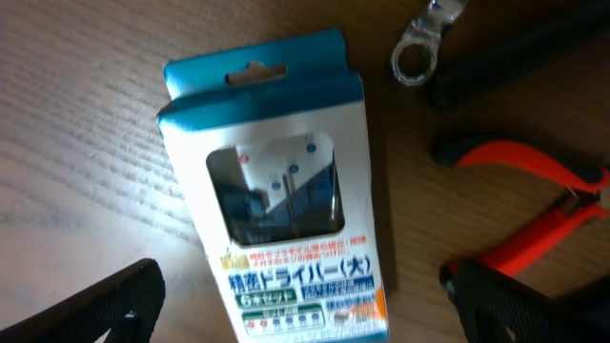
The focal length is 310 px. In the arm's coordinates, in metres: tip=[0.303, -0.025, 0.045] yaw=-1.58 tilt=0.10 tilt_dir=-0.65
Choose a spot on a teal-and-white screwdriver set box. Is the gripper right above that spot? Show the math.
Teal-and-white screwdriver set box: pixel (265, 137)
Where the gripper would land: (296, 222)
Offset right in the image ~ -0.011 m
Offset up in the image ~ 0.037 m
Image right, in the arm's axes = (cos(yaw), sin(yaw)) = (cos(-1.58), sin(-1.58)) = (-0.009, -1.000)
Image up, in the arm's axes = (-sin(yaw), cos(yaw)) = (1.000, -0.009)
Move = offset right * image right + offset up * image up = -0.011 * (-0.009, -1.000) + 0.037 * (1.000, -0.009) = (0.037, 0.011) m
Target = tip + move = (0.303, -0.025) + (0.037, 0.011) = (0.340, -0.014) m
Length of the move = sqrt(0.037**2 + 0.011**2) = 0.039 m
Lined up (within 0.02 m)? 0.039 >= 0.02, so no
